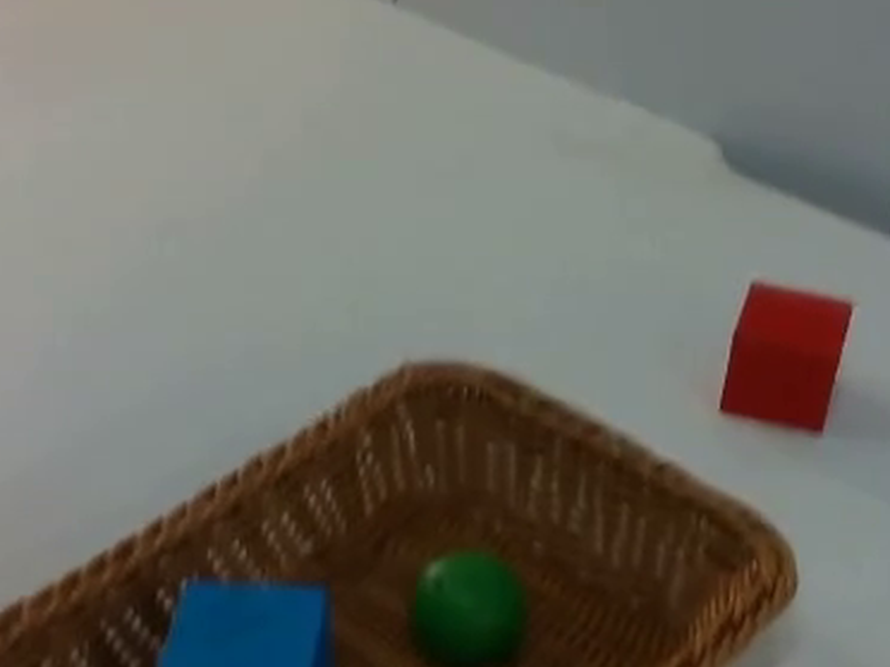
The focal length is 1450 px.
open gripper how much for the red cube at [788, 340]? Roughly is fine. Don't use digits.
forty-seven millimetres
